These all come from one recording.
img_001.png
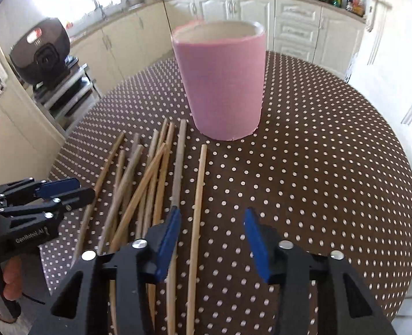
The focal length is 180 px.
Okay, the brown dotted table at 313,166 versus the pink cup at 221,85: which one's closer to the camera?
The pink cup

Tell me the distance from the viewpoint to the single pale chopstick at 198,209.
5.8 in

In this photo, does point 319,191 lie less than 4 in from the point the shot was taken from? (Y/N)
N

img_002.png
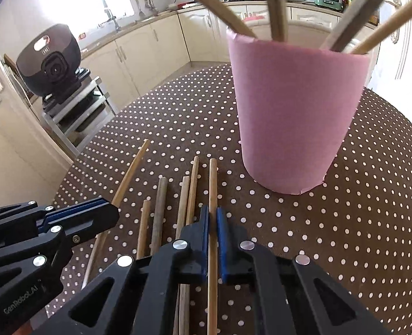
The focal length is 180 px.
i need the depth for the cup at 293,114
3.0 in

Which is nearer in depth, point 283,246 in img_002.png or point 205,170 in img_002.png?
Point 283,246 in img_002.png

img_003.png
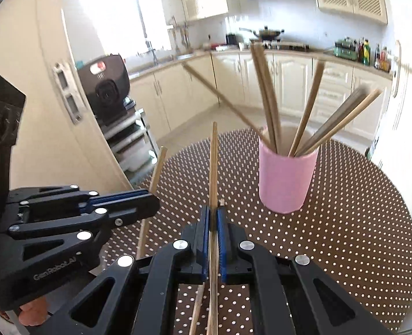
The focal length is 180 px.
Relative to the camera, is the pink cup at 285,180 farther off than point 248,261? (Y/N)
Y

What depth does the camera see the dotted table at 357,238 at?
6.9 in

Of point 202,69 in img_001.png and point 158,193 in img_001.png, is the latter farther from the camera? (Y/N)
Y

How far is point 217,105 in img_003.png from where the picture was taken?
90.4 in

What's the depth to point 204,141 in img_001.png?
7.6 in

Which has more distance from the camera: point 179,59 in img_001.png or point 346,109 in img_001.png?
Point 346,109 in img_001.png

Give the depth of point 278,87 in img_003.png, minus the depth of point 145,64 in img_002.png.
8.6 in

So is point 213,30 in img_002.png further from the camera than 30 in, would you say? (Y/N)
Y

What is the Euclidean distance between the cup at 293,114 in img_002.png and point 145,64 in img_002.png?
69.1 in

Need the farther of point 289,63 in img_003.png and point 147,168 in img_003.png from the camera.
Point 289,63 in img_003.png

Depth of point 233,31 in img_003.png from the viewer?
75.7 in

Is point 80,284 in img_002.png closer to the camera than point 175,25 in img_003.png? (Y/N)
Y

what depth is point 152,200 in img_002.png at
5.6 in

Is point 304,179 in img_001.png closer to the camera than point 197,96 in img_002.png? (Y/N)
Y

